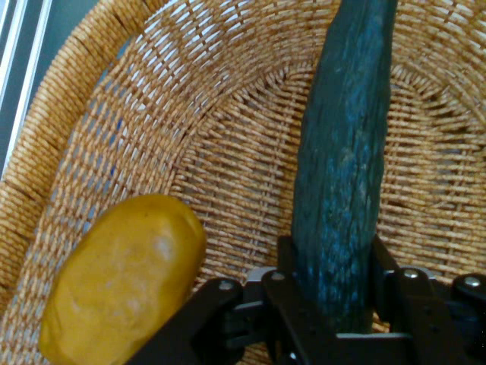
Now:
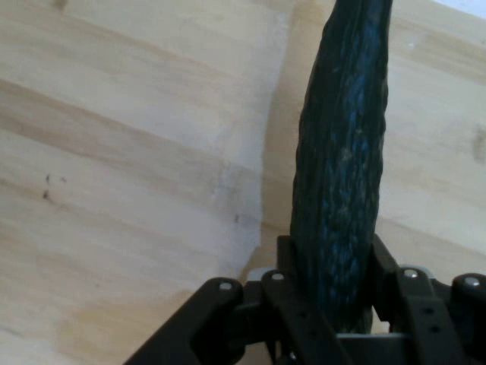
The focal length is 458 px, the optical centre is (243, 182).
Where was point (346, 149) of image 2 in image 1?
moved
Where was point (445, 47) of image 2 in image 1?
out of view
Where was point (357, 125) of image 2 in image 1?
moved
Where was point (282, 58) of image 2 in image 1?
out of view
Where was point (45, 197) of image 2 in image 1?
out of view
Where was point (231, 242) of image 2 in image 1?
out of view
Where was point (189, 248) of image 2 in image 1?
out of view
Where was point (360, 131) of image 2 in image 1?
moved
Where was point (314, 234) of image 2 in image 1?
moved
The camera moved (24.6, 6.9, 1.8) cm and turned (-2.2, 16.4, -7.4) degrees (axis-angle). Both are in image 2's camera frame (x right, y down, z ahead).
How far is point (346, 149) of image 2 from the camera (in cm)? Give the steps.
Match in image 1: it moved, so can't triangulate
Estimated depth ≈ 15.3 cm
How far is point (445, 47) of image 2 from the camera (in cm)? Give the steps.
Match in image 1: out of view, so can't triangulate
Estimated depth ≈ 27.7 cm
